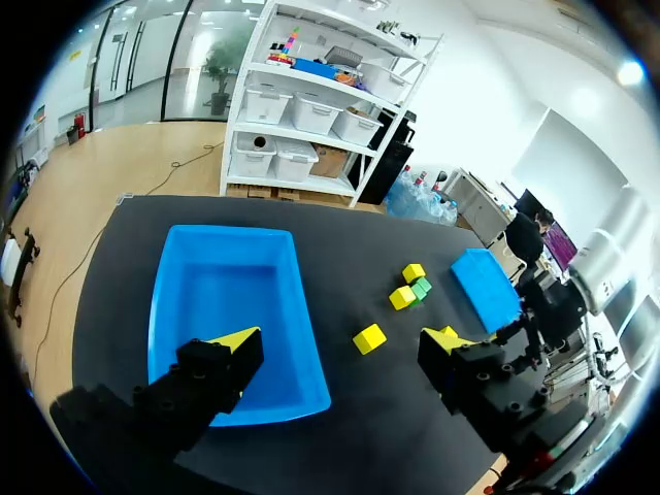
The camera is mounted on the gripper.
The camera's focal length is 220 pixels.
### what depth is the bin located at (300, 341) at
Report lengths in centimetres.
Close to 21.6 centimetres.

